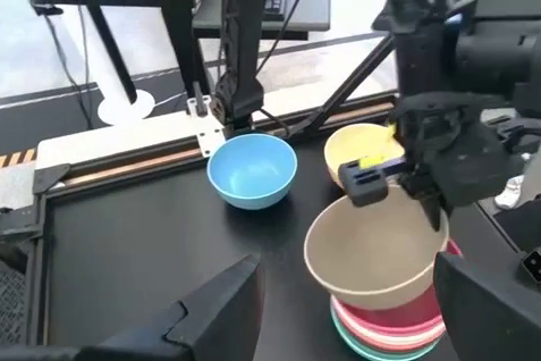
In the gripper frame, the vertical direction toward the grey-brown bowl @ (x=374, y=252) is down.
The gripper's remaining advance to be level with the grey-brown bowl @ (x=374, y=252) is 11.6 inches.
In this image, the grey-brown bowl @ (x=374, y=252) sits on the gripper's right.
